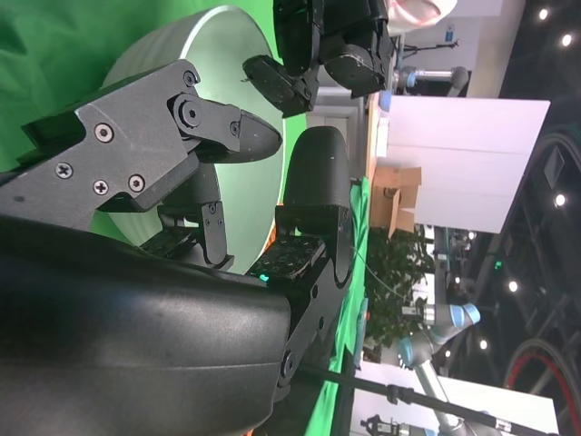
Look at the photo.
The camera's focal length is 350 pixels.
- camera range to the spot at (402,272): 162.2 inches
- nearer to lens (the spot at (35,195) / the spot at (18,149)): the spot at (35,195)
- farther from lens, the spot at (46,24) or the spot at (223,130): the spot at (46,24)
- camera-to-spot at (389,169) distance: 94.6 inches
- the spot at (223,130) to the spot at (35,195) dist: 2.7 inches
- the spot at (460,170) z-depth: 95.0 inches
